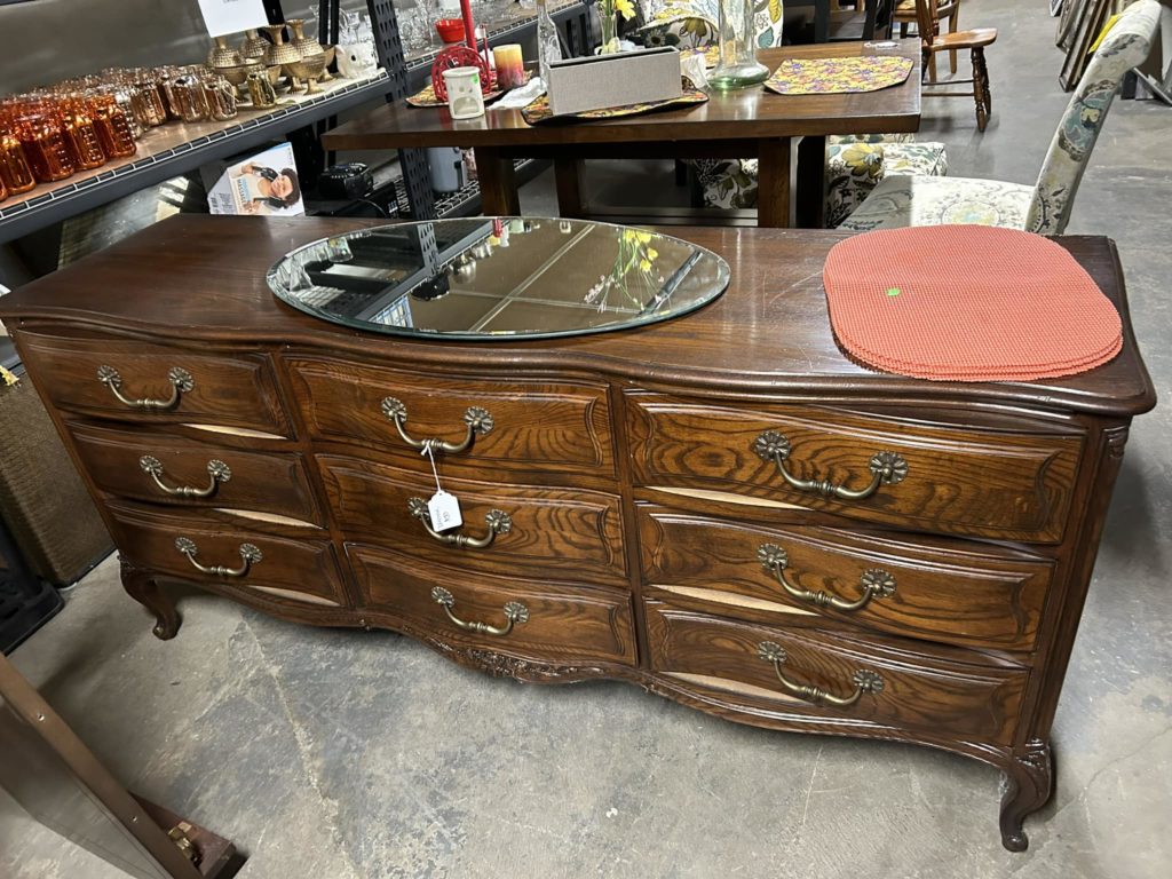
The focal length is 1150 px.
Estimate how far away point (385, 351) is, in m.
1.803
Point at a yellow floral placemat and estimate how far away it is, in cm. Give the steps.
Position in the image: (546, 113)
Endpoints: (523, 116), (705, 97)
Span in pixels = sqrt((705 - 523)^2 + (116 - 97)^2) = 183 px
True span: about 41.2 cm
Distance = focal length * true span / span in pixels = 1150 * 41.2 / 183 = 258.9 cm
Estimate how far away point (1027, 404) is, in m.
1.555
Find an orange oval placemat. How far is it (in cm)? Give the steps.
Position in the image: (968, 303)
Endpoints: (823, 283), (1121, 325)
Span in pixels = sqrt((1121 - 823)^2 + (325 - 283)^2) = 301 px
True span: about 44.4 cm
Distance = focal length * true span / span in pixels = 1150 * 44.4 / 301 = 169.6 cm
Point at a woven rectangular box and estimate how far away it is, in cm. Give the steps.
Position in the image: (615, 80)
Endpoints: (548, 90), (679, 70)
Span in pixels = sqrt((679 - 548)^2 + (90 - 70)^2) = 133 px
True span: about 28.9 cm
Distance = focal length * true span / span in pixels = 1150 * 28.9 / 133 = 249.9 cm
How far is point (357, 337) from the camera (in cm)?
184.2
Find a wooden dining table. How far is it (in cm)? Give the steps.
Position in the image: (665, 134)
Endpoints: (327, 148), (918, 119)
Span in pixels = sqrt((918 - 327)^2 + (148 - 119)^2) = 592 px
True span: about 131.7 cm
Distance = focal length * true span / span in pixels = 1150 * 131.7 / 592 = 255.8 cm
